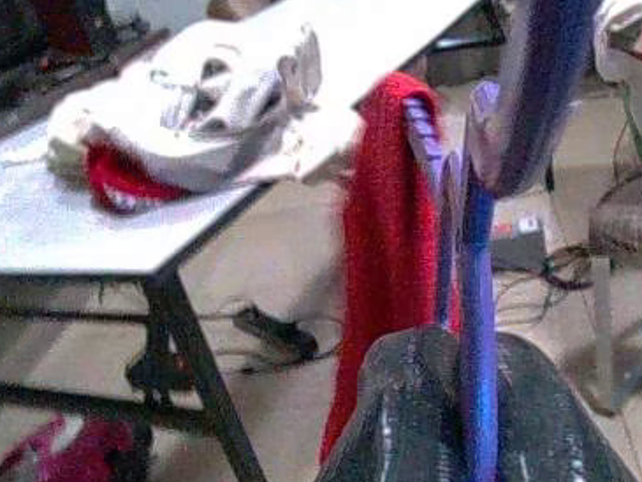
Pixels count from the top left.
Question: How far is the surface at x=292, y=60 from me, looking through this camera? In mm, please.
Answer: 759

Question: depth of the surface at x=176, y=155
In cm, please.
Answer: 73.5

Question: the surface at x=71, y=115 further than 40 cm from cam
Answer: Yep

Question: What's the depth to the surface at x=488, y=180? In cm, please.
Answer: 6.5

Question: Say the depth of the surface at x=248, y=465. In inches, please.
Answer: 31.7

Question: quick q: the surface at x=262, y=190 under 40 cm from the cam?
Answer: Nope

